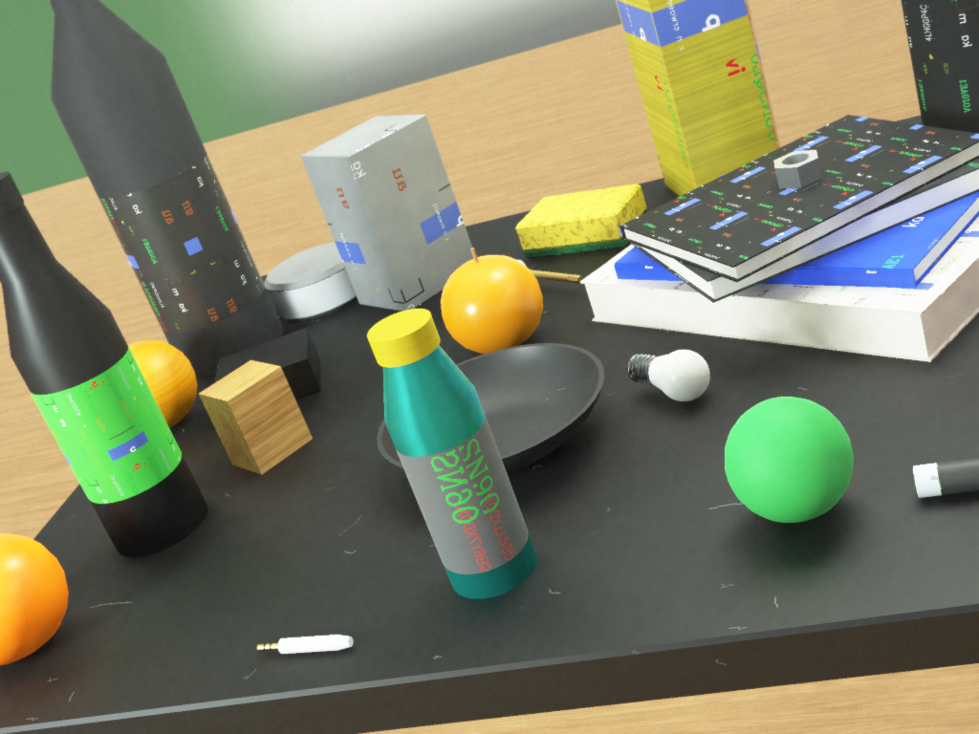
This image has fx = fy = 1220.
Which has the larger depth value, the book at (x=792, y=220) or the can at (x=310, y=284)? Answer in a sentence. The can is the farther one.
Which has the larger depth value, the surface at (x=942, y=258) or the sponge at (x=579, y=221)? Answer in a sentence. The sponge at (x=579, y=221) is the farther one.
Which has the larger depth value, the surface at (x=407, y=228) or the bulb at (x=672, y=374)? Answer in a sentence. The surface at (x=407, y=228) is the farther one.
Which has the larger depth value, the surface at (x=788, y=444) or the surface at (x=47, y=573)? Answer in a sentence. The surface at (x=47, y=573) is the farther one.
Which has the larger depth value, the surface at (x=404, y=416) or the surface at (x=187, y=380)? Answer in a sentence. The surface at (x=187, y=380) is the farther one.
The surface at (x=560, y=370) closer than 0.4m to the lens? no
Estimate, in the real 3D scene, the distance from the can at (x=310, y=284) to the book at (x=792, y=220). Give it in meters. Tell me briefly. Approximately 0.425m.
